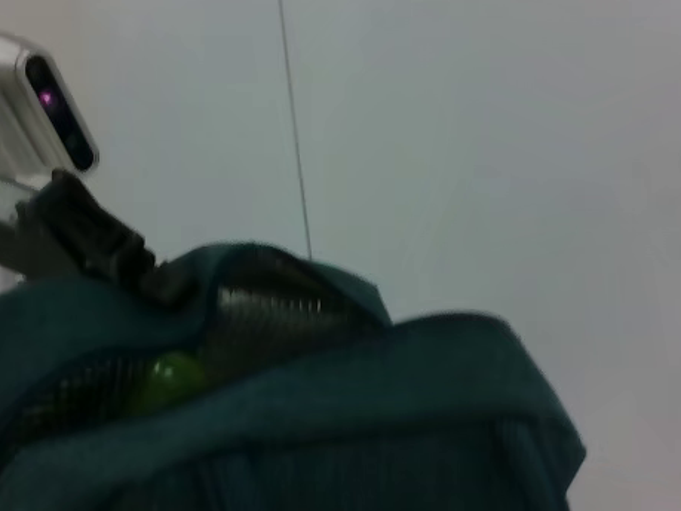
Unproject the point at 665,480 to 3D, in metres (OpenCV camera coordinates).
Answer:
(0.194, 0.134, 0.549)

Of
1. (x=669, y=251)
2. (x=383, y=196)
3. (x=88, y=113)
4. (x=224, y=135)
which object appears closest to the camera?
(x=669, y=251)

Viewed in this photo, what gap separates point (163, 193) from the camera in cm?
94.2

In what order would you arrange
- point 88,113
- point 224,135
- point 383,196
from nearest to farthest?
point 383,196, point 224,135, point 88,113

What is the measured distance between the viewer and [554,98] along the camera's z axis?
56.7 centimetres

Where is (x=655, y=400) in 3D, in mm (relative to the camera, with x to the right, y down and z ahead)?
(187, 86, 545)

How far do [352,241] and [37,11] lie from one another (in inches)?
25.50

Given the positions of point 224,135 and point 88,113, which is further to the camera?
point 88,113

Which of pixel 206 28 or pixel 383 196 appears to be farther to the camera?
pixel 206 28

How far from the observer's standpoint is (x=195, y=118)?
0.881 meters

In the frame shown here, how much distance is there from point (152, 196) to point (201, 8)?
0.706 feet

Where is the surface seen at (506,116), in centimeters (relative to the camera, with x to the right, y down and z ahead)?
(10.9, -9.1, 59.5)

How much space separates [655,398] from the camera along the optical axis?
54.4 centimetres

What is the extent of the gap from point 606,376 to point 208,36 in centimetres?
49.4

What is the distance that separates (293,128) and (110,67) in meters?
0.341

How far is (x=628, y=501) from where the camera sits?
56.9cm

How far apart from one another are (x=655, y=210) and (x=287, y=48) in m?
0.357

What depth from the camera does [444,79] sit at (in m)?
0.631

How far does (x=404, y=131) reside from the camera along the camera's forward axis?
2.182 feet

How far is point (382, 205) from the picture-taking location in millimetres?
692

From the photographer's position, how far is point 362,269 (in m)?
0.718

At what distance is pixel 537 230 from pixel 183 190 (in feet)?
1.431

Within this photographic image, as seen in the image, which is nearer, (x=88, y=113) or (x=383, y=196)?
(x=383, y=196)
